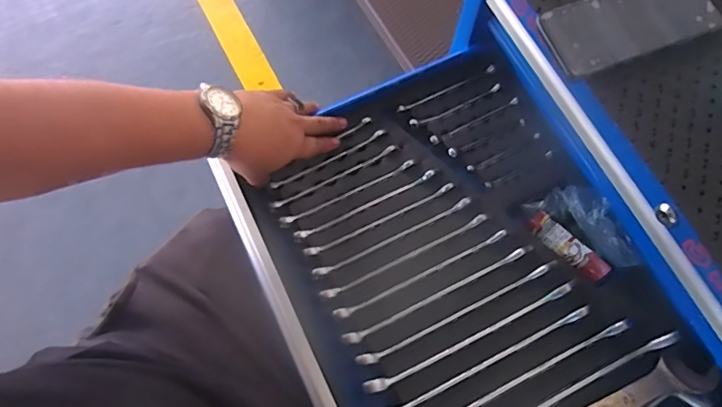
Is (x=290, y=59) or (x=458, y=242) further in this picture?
(x=290, y=59)

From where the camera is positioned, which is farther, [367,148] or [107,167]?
[367,148]

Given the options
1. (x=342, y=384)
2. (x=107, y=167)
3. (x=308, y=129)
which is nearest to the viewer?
(x=107, y=167)

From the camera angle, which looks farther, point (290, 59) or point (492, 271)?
point (290, 59)

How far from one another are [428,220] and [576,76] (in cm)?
22.0

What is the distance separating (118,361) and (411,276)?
0.983ft

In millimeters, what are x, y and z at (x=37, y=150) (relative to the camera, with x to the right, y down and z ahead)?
(-249, -41, 376)

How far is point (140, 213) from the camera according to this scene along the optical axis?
148.4 cm

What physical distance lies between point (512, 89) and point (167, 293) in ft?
1.551

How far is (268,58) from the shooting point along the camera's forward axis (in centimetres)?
162.9

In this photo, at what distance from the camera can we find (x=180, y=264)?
0.544 meters

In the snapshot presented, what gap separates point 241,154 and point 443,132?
0.256 meters

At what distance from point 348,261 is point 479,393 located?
0.649 ft

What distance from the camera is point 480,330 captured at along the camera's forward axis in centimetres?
52.8

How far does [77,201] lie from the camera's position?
1.408 metres

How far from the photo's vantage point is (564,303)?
0.525m

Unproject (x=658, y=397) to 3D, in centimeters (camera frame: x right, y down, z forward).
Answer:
(30.5, 19.8, 49.3)

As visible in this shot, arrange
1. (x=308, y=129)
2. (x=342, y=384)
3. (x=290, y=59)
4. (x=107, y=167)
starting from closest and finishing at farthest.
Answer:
(x=107, y=167) < (x=342, y=384) < (x=308, y=129) < (x=290, y=59)

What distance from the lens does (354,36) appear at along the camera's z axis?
1.559 m

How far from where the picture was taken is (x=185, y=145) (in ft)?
1.426

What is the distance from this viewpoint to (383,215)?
0.571 metres

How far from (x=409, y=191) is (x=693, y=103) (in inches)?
11.44

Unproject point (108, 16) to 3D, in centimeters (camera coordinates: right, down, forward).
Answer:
(-86.4, -63.9, 167.2)
